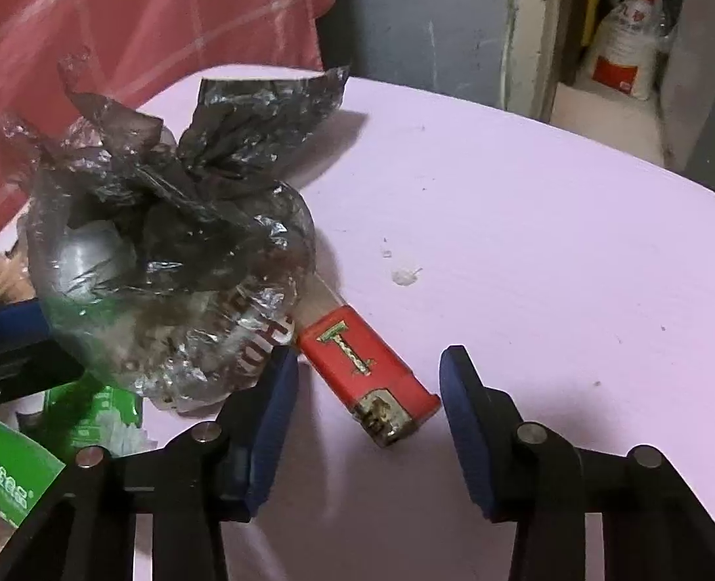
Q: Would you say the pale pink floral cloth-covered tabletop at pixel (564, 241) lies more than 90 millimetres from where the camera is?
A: yep
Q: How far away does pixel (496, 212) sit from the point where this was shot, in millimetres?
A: Pixel (496, 212) sits about 161 millimetres away.
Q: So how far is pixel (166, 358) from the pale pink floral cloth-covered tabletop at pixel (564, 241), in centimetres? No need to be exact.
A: approx 15 centimetres
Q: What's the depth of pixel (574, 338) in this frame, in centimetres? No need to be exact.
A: Roughly 12 centimetres.
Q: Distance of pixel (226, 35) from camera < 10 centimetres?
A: nope
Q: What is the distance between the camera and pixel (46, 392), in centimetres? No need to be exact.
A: Its depth is about 13 centimetres.
